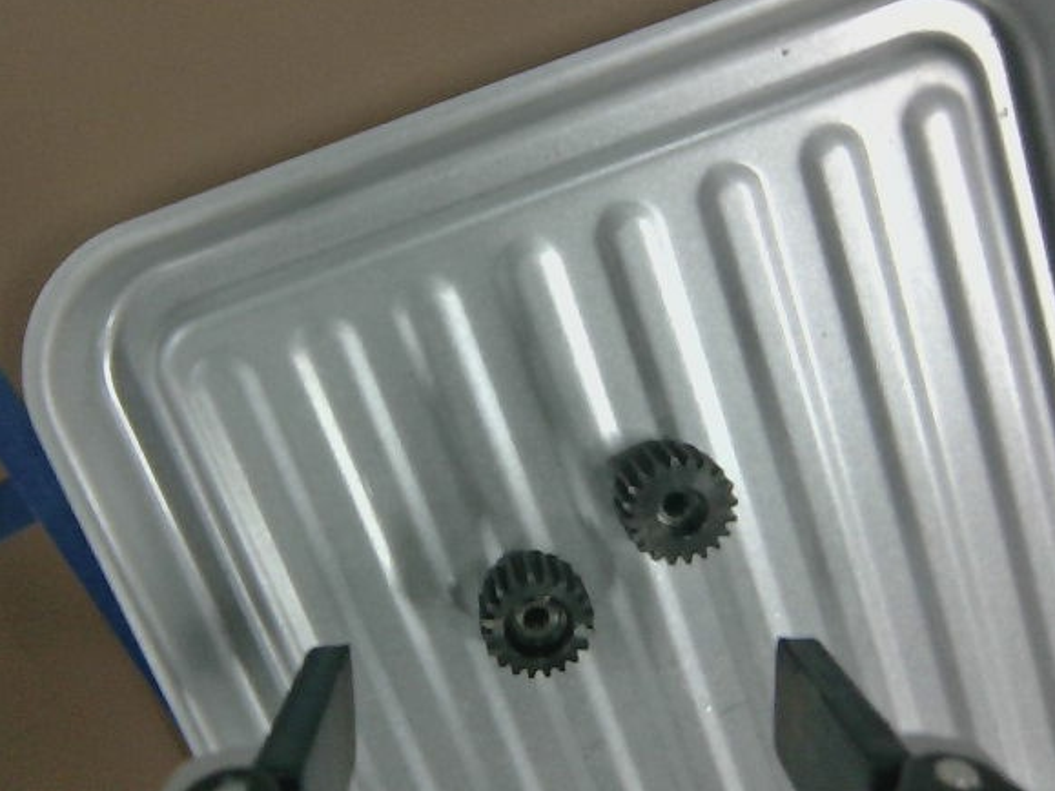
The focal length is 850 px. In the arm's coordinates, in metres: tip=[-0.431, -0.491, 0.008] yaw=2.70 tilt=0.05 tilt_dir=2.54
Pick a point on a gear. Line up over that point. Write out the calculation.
Gear: pixel (536, 615)
Spot straight below the gripper: (558, 666)
Offset right in the image ≈ -0.004 m
Offset up in the image ≈ 0.008 m
Image right, in the arm's axes = (cos(yaw), sin(yaw)) = (cos(2.70), sin(2.70)) = (-0.904, 0.427)
Image up, in the arm's axes = (-sin(yaw), cos(yaw)) = (-0.427, -0.904)
Move = offset right * image right + offset up * image up = -0.004 * (-0.904, 0.427) + 0.008 * (-0.427, -0.904) = (0.000, -0.009) m
Goal = tip + move = (-0.431, -0.491) + (0.000, -0.009) = (-0.431, -0.500) m
Distance to move = sqrt(0.000^2 + (-0.009)^2) = 0.009 m
Lined up before moving (within 0.02 m)? 0.009 < 0.02, so yes
